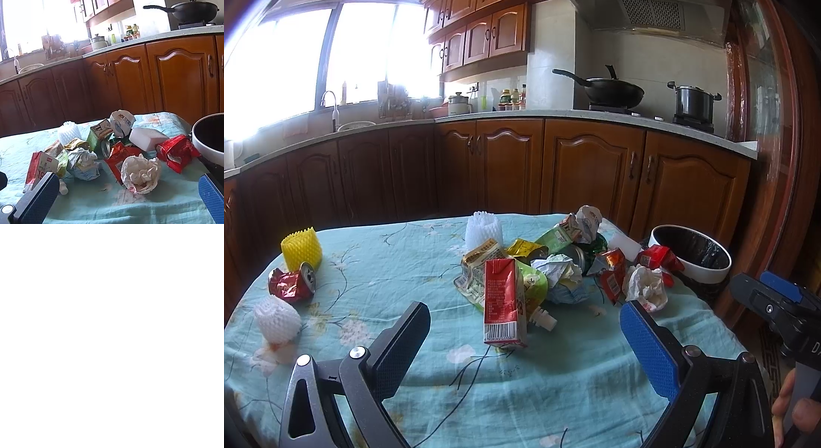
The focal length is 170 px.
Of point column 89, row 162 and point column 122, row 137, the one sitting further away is point column 122, row 137.
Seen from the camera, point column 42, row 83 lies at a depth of 5 ft.
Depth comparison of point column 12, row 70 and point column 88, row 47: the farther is point column 88, row 47.
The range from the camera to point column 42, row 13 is 6 ft.
